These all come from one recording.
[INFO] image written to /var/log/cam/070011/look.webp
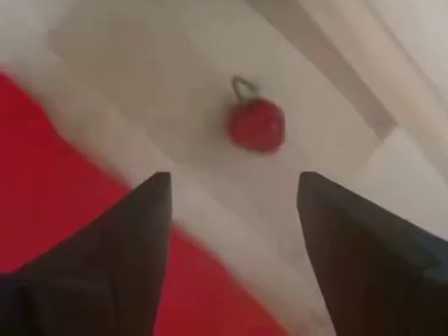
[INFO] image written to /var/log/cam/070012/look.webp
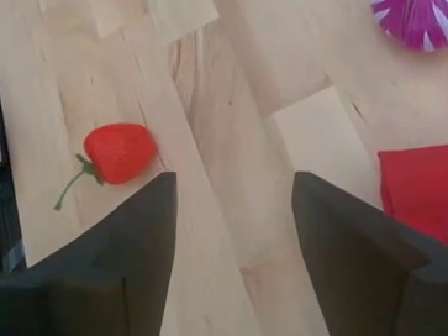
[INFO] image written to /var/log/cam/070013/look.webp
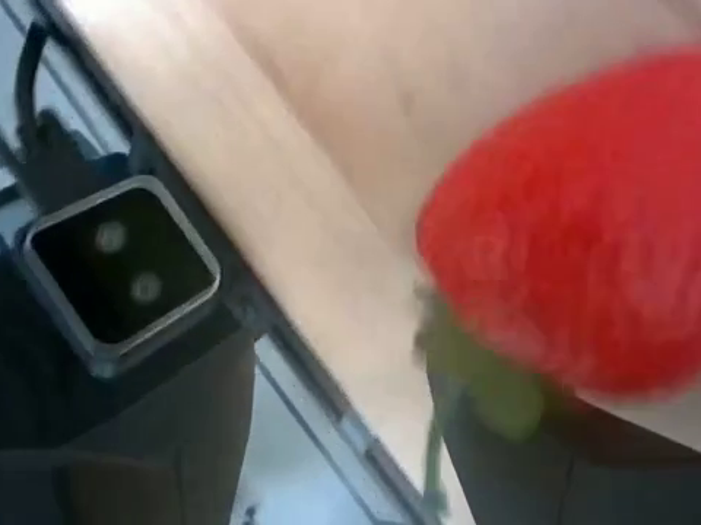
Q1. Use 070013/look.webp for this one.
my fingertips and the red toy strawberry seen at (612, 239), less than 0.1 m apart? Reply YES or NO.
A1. YES

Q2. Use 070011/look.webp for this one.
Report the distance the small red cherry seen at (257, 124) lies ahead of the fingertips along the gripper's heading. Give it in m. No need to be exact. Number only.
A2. 0.07

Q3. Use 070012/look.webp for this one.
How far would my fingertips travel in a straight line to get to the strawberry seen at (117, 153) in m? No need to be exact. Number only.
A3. 0.15

